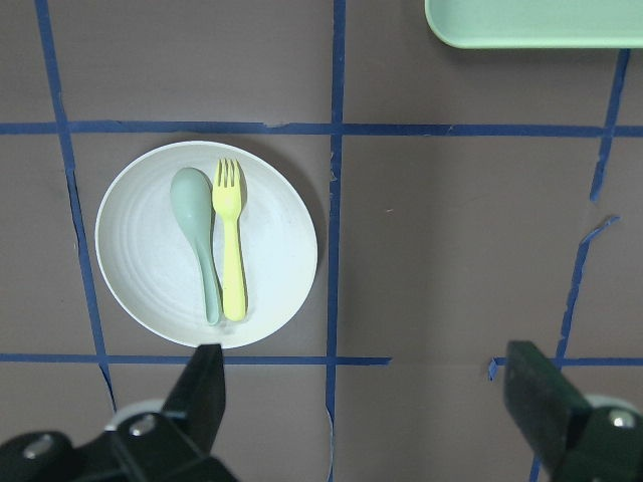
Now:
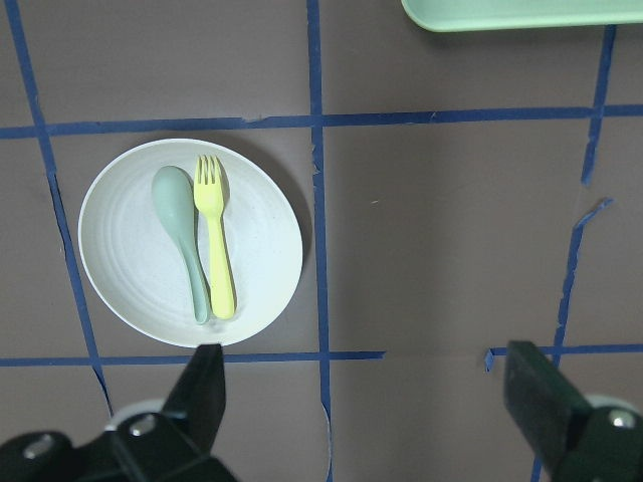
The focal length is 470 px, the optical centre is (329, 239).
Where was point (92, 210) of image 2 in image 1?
[111, 208]
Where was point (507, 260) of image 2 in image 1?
[515, 272]
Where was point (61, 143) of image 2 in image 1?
[82, 140]
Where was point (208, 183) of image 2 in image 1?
[227, 186]
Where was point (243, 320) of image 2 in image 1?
[253, 323]
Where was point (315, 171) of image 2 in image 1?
[333, 178]
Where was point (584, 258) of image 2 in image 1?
[589, 273]
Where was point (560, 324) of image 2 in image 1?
[562, 336]
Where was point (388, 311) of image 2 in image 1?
[396, 318]
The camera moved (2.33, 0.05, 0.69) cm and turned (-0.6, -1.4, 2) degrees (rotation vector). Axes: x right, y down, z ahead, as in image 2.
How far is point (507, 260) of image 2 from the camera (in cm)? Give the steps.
In image 1: (515, 272)
Lens distortion: small
Corrected for the turn = (515, 272) rotated by (0.6, 1.4, -2) degrees = (529, 261)
Shift in x = 529 - 507 = 22 px
Pixels from centre = 529 - 329 = 200 px
Depth = (focal length * move right - pixels from centre * move ahead) / shift = (470 * 2.33 - 200 * 0.69) / 22 = (1095.1 - 138) / 22 = 957.1 / 22 = 43.5 cm
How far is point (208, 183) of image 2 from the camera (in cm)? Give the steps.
In image 1: (227, 186)
Lens distortion: small
Corrected for the turn = (227, 186) rotated by (0.6, 1.4, -2) degrees = (237, 185)
Shift in x = 237 - 208 = 29 px
Pixels from centre = 237 - 329 = -92 px
Depth = (focal length * move right - pixels from centre * move ahead) / shift = (470 * 2.33 - (-92) * 0.69) / 29 = (1095.1 - (-63.48)) / 29 = 1158.58 / 29 = 40.0 cm
